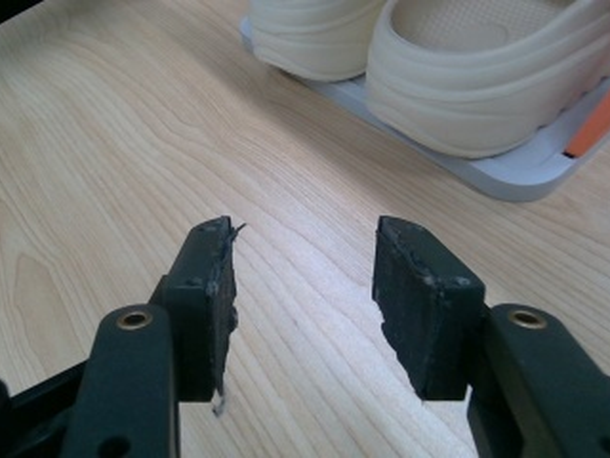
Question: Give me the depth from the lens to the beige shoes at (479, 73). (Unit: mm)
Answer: ~169 millimetres.

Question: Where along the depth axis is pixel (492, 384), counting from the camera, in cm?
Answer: ~7.2 centimetres.

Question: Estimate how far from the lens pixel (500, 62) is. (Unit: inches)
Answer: ~6.6 inches.

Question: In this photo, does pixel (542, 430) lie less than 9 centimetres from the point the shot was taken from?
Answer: Yes.

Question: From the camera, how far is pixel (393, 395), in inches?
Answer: ~6.4 inches.

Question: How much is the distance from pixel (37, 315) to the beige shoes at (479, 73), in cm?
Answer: ~23.6 centimetres.

